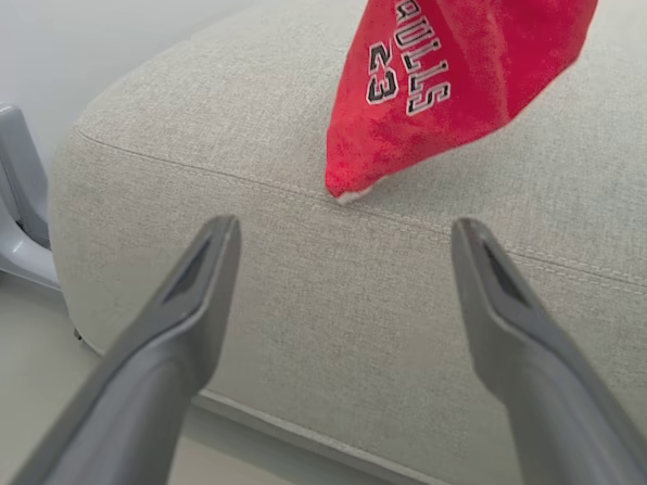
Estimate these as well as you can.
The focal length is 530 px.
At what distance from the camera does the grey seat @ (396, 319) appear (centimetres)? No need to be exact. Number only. 34
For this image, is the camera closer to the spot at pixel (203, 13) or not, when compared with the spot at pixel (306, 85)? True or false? false
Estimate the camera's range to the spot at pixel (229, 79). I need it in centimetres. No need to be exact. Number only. 43
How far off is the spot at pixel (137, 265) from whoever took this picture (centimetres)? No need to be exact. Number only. 41
